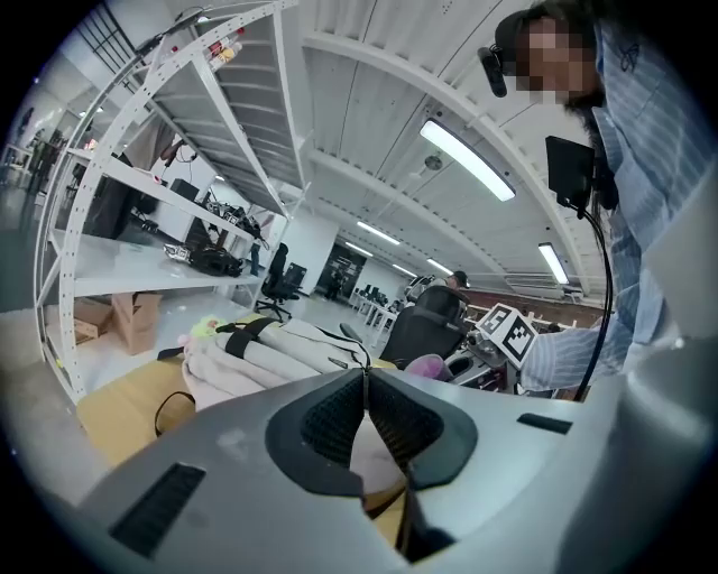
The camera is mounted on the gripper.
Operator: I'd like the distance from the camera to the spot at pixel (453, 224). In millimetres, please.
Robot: 3081 millimetres
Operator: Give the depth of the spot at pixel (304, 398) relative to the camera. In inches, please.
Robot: 2.5 inches
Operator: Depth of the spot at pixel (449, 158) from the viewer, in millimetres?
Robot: 1697 millimetres
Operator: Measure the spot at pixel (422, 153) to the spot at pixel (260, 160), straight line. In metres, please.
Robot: 1.995 metres
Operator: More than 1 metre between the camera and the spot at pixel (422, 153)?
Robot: yes
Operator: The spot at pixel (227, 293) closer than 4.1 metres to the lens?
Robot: yes
